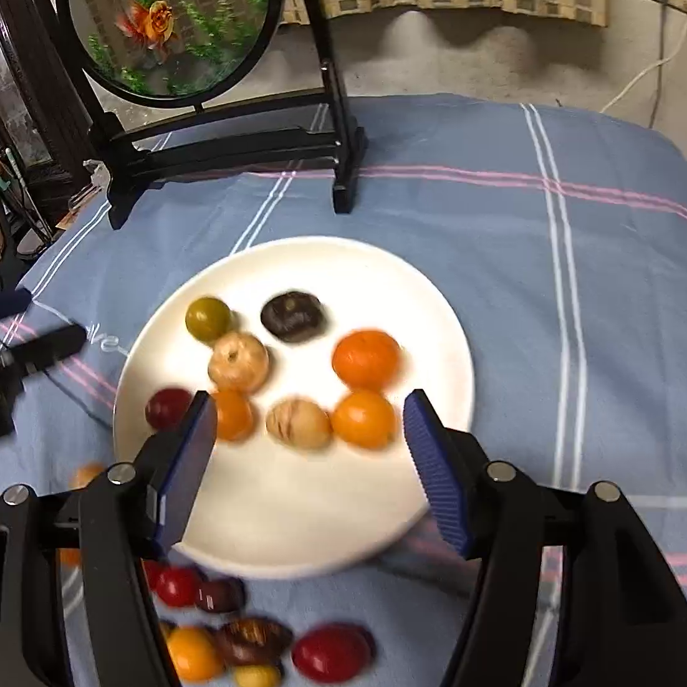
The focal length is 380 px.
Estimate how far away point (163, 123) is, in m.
0.430
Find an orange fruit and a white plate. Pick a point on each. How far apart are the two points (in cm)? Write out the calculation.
Orange fruit: at (367, 356), depth ≈ 23.0 cm
White plate: at (273, 510), depth ≈ 21.5 cm
Offset in the image plane ≈ 11.4 cm
Depth offset = 23.0 - 21.5 = 1.5 cm
Straight-line distance = √(offset in the image plane² + depth offset²) = √(11.4² + 1.5²) = 11.5 cm
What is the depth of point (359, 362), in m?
0.230
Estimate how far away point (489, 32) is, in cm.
69.1
